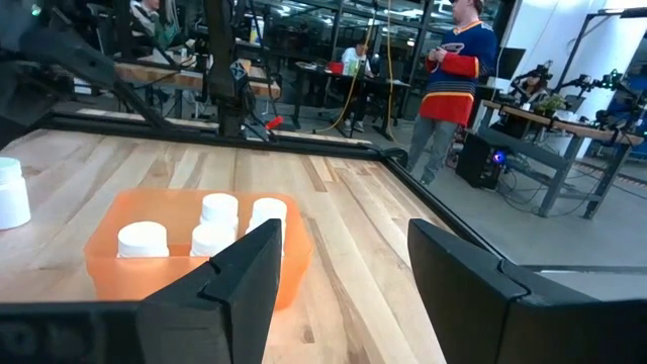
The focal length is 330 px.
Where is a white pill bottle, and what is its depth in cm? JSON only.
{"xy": [18, 216], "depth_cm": 36.0}
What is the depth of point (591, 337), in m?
0.04
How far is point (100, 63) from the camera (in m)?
0.29
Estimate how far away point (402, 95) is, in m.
4.39
